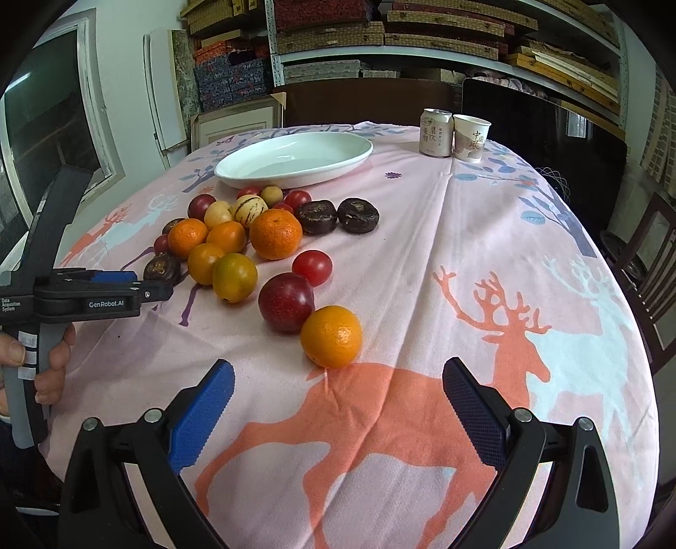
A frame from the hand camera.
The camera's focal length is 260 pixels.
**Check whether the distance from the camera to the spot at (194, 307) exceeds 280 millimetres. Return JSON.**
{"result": false}

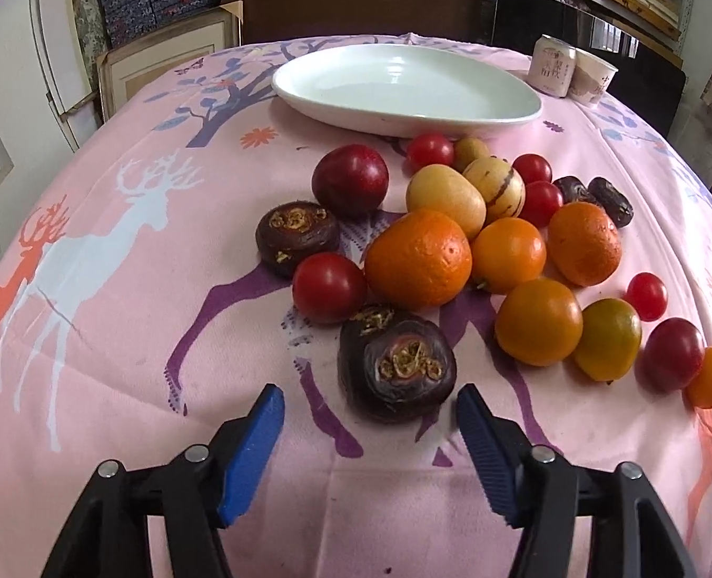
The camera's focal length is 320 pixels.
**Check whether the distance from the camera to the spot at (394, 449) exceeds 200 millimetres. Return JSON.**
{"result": false}

